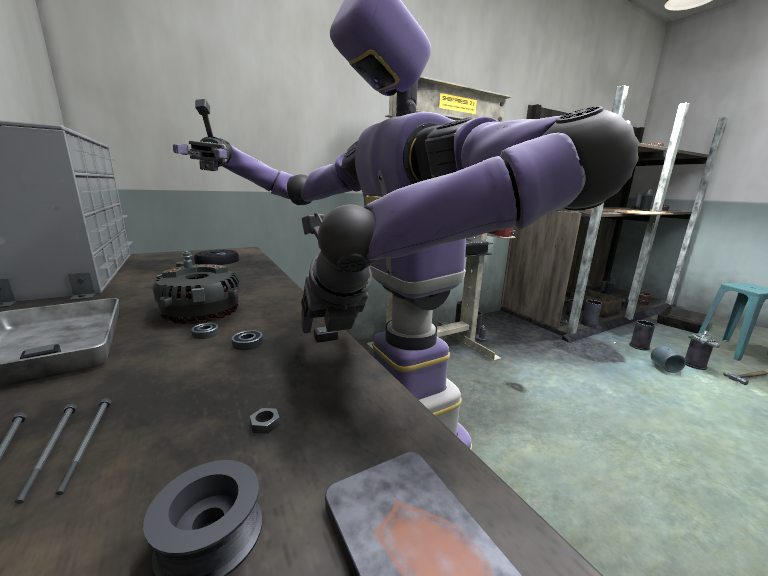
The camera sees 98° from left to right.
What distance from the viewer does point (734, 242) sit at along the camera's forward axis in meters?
3.028

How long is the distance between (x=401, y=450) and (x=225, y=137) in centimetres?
189.8

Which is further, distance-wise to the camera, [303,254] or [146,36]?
[303,254]

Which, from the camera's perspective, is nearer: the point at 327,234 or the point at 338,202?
the point at 327,234

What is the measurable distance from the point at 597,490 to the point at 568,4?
3313 mm

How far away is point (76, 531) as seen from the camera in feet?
0.696

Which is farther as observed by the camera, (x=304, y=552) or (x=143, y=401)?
(x=143, y=401)

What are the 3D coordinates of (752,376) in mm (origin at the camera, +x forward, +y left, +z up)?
(2106, -2330, -560)

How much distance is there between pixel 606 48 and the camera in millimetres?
2927

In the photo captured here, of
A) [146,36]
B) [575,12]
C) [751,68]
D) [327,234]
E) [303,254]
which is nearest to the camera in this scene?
[327,234]

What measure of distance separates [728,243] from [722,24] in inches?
75.73

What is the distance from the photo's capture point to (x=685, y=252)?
321.8 cm

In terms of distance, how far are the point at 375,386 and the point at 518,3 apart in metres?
3.072

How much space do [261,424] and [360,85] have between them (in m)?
2.146

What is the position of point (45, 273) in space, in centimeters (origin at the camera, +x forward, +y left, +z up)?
(60.4, 61.4, 2.6)

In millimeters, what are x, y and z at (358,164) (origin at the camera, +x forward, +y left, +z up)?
(675, 52, 250)

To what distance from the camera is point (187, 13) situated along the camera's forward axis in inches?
59.93

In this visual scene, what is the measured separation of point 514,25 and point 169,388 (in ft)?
10.125

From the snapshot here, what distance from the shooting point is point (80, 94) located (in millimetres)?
1424

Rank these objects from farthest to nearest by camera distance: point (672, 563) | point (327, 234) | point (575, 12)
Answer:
1. point (575, 12)
2. point (672, 563)
3. point (327, 234)

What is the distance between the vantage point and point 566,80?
279.4 centimetres

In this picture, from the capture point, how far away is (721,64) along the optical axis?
9.729ft

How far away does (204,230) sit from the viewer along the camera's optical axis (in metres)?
1.788
